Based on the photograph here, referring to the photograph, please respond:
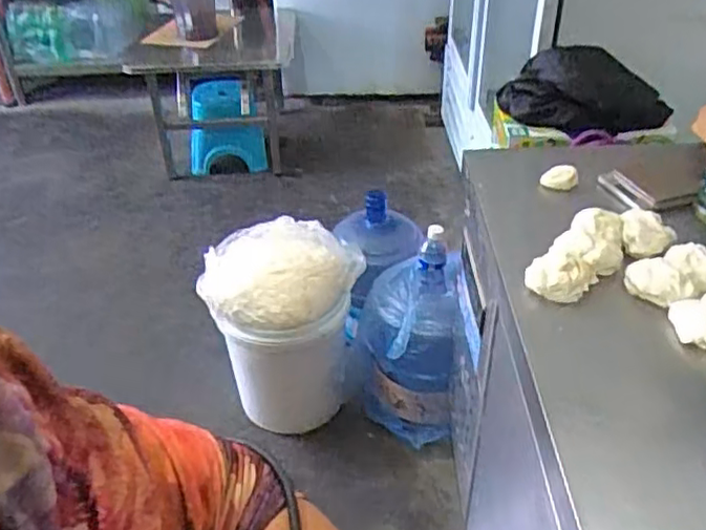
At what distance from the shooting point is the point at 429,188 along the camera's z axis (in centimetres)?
247.2

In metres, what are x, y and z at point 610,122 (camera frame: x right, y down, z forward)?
(0.564, -0.313, 1.483)

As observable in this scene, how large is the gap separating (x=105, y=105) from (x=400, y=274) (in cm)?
175.5

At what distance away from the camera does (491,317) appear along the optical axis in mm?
1036

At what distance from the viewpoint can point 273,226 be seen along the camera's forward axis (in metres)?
1.558

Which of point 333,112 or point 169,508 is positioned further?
point 333,112

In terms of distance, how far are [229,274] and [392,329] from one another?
14.88 inches

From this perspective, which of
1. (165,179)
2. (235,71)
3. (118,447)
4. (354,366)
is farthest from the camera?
(165,179)

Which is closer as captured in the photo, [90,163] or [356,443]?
[356,443]

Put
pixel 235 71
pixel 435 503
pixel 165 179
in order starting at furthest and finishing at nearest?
pixel 165 179, pixel 235 71, pixel 435 503

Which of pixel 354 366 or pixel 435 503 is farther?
pixel 354 366

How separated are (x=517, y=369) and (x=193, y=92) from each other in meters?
1.937

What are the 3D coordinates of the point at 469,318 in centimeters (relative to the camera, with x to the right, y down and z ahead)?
(21.0, 9.7, 121.7)

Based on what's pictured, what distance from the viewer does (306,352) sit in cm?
143.8

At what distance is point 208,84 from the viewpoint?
235.1 centimetres

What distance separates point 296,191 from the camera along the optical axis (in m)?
2.559

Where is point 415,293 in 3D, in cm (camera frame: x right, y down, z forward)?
(14.1, 6.4, 151.4)

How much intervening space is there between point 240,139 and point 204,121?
0.501 ft

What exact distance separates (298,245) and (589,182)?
705 millimetres

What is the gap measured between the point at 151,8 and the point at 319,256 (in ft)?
4.837

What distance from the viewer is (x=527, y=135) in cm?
141.4

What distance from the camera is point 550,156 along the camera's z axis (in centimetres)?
113.6

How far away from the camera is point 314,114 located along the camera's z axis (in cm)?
281.0
